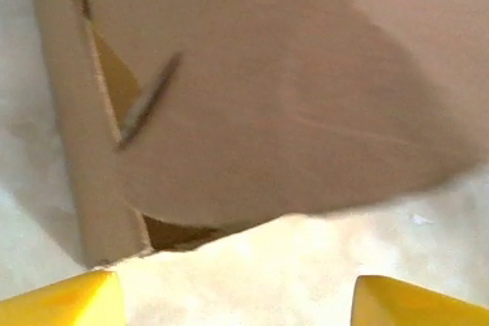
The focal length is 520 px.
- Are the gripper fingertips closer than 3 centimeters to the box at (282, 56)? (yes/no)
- No.
